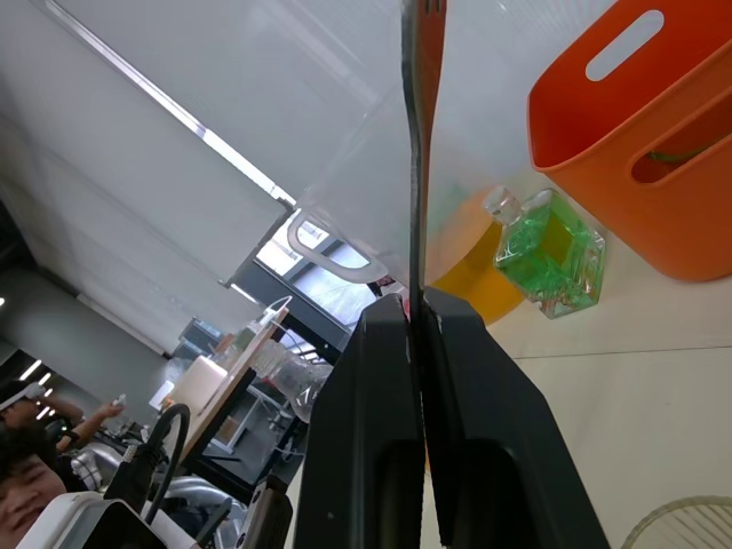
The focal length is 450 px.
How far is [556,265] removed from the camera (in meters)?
0.41

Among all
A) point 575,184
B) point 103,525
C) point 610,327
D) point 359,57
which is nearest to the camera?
point 103,525

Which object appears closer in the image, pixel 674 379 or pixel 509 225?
pixel 674 379

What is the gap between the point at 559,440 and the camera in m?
0.06

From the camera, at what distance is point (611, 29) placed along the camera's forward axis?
16.62 inches

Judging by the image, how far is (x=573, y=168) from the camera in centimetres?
29.3

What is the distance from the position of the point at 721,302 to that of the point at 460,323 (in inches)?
12.75

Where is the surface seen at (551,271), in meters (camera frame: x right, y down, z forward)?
(0.171, 0.001, 0.410)

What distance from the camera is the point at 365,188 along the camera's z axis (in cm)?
49.7

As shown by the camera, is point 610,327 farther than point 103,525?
Yes

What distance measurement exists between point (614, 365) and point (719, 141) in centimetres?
17.5

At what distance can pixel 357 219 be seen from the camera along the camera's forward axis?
529 millimetres

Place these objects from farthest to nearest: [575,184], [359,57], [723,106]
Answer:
[359,57]
[575,184]
[723,106]

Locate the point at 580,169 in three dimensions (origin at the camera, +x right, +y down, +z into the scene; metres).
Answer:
(0.141, -0.066, 0.292)

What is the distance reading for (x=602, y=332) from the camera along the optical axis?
0.38 m

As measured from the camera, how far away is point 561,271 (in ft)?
1.33

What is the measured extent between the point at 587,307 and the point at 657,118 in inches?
7.98

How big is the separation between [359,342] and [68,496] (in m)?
0.16

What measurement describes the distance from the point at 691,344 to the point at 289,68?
953 mm

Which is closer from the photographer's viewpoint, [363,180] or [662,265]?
[662,265]

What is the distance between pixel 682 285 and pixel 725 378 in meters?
0.10

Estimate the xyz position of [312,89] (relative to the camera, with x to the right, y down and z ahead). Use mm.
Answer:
(-120, -414, 1023)

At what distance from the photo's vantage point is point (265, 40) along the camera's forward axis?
3.221 ft
